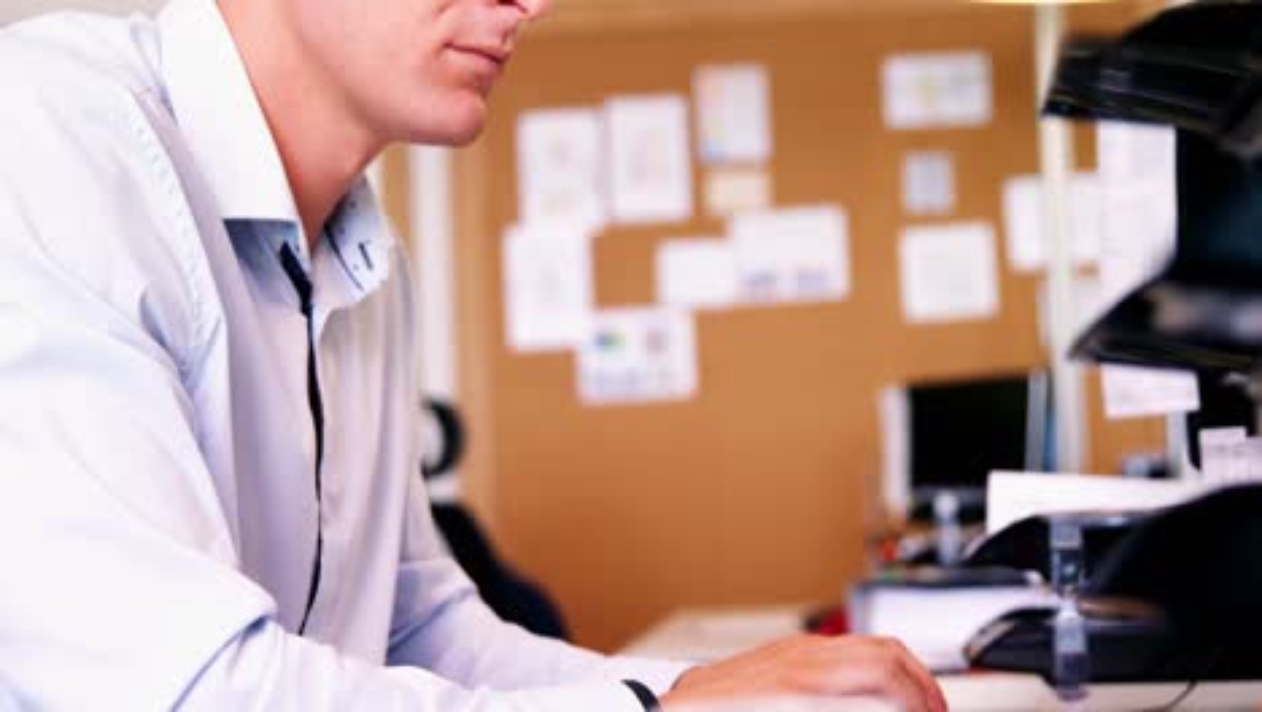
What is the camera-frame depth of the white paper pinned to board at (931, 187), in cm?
501.6
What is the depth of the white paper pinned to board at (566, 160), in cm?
515.6
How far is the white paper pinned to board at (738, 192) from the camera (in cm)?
507.8
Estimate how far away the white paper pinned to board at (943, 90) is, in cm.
502.7
